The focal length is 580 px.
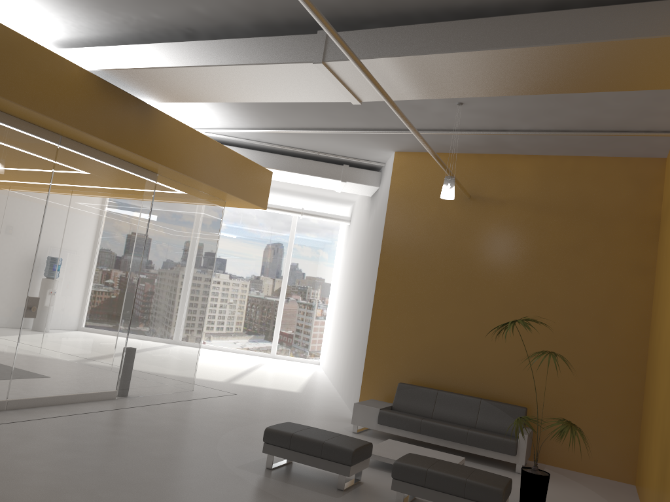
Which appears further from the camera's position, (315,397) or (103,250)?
(315,397)

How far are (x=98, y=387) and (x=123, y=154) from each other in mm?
3181

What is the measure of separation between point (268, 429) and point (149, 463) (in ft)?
3.89

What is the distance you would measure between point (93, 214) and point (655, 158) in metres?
7.75

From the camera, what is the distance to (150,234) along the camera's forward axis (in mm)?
8523

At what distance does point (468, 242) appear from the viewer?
358 inches

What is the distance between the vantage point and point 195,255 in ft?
31.2

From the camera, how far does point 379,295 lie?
9.57m

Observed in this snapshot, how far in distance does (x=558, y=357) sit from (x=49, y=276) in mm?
6900

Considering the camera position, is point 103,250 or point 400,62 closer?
point 400,62

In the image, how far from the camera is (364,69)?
4983 mm

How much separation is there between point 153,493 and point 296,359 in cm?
1264

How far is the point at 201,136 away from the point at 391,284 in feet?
12.4

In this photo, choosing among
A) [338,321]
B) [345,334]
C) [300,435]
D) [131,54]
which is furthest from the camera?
[338,321]

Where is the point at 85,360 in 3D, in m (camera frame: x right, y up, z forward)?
(-3.29, -1.45, 7.66)

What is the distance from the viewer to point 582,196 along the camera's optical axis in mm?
8526

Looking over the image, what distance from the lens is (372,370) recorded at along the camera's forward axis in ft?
30.9

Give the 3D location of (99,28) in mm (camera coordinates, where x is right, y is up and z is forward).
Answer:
(-2726, 2575, 6707)

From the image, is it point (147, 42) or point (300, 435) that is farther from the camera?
point (147, 42)

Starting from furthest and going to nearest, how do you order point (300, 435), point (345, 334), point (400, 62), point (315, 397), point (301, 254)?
point (301, 254)
point (345, 334)
point (315, 397)
point (300, 435)
point (400, 62)

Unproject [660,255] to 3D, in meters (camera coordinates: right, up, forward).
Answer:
(4.24, -0.06, 7.56)

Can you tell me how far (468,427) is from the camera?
7936 millimetres

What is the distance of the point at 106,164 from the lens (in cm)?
768
